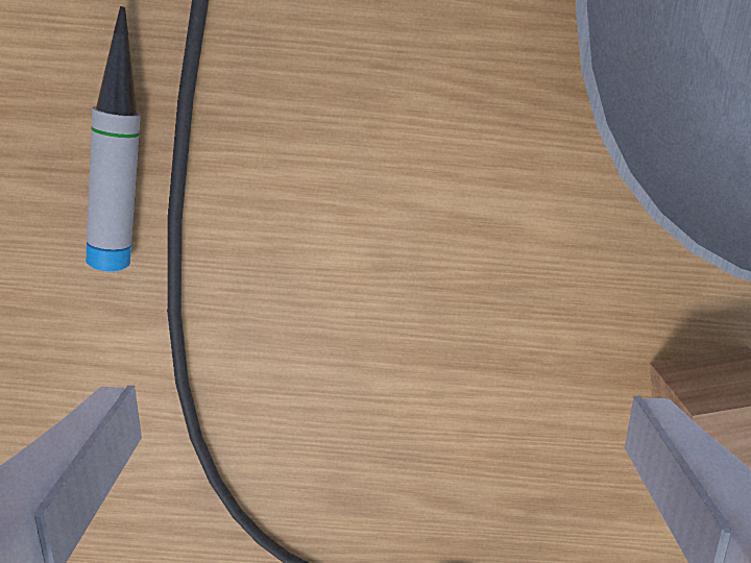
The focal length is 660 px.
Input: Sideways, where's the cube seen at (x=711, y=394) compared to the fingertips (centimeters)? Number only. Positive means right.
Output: 12.5
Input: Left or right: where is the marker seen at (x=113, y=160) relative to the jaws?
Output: left
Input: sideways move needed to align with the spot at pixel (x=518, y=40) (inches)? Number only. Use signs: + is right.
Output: 1.8
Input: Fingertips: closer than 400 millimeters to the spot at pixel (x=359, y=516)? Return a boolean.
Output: true
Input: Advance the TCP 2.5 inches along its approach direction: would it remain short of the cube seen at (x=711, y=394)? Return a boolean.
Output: true
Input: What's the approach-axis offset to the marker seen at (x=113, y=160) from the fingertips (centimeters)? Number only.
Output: 13.7
